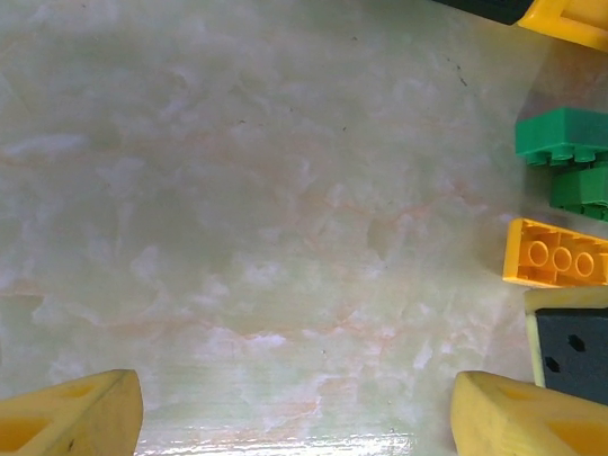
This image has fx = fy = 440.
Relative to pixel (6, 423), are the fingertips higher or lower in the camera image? The fingertips are higher in the camera image.
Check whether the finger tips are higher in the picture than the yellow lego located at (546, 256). No.
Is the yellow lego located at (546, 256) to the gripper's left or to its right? My answer: right.
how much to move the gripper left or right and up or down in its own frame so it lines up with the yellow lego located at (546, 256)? The gripper should go 13.0 centimeters right and 5.2 centimeters down.
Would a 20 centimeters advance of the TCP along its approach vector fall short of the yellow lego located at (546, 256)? no
